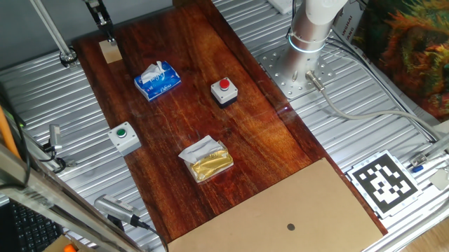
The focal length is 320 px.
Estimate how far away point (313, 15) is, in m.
0.941
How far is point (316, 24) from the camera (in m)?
0.972
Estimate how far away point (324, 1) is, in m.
0.891
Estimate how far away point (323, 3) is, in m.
0.899
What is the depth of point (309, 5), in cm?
91.2
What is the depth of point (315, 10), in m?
0.923
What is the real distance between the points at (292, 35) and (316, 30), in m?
0.090
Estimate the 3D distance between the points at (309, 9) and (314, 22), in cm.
5.6
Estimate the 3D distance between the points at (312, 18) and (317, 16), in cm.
1.6
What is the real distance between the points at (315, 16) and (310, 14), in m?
0.016
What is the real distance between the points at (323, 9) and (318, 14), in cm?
2.1
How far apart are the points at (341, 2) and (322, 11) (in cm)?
5.4
